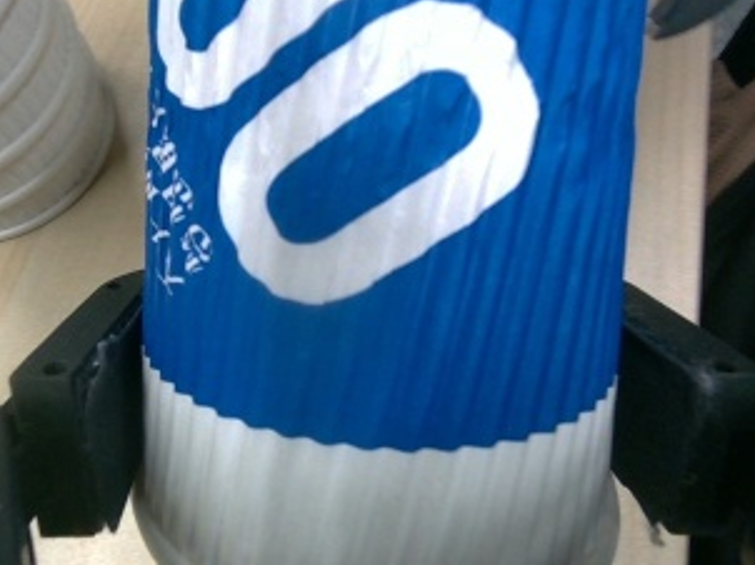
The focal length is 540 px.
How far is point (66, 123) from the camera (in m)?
0.14
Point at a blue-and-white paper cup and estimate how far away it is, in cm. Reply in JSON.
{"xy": [393, 101], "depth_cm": 4.6}
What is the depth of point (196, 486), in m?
0.06
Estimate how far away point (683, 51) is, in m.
0.19
